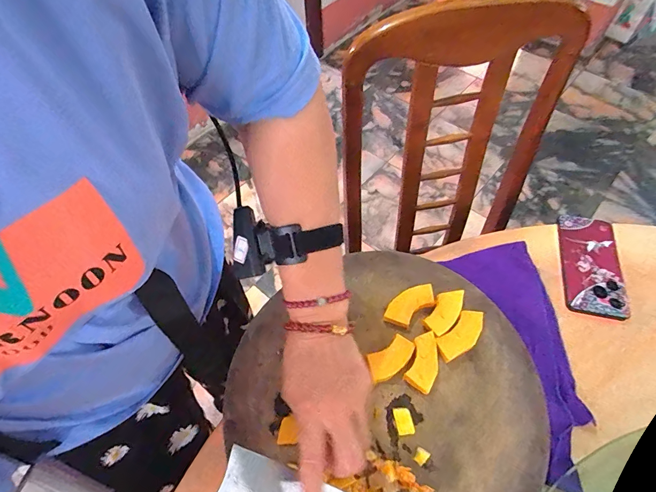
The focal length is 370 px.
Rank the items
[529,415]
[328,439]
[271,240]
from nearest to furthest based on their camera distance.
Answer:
[328,439], [271,240], [529,415]

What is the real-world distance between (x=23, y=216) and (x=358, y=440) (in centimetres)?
27.4

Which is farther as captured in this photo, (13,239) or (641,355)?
(641,355)

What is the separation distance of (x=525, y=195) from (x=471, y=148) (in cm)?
104.9

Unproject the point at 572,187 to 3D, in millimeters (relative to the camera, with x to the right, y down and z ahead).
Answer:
(1021, -243, 1558)

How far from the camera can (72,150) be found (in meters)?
0.17

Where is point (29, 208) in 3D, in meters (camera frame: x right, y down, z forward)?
(-0.134, -0.017, 0.167)

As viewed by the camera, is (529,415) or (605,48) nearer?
(529,415)

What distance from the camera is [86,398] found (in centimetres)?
33.5

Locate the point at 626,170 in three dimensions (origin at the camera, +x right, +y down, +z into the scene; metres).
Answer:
(1.249, -0.314, 1.557)

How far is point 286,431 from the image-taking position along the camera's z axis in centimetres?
40.3

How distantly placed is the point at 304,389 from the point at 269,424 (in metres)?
0.12

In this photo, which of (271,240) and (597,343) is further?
(597,343)

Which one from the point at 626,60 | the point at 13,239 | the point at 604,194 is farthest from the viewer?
the point at 626,60

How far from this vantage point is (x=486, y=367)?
0.44 m

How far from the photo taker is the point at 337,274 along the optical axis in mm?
358

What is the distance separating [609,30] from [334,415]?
8.780 feet

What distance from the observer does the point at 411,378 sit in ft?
1.38

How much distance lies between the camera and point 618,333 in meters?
0.50

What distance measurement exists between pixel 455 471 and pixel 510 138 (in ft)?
5.43

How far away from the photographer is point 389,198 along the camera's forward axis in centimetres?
153.1

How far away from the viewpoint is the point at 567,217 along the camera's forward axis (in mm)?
583

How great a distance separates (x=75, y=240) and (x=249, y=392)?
0.30m
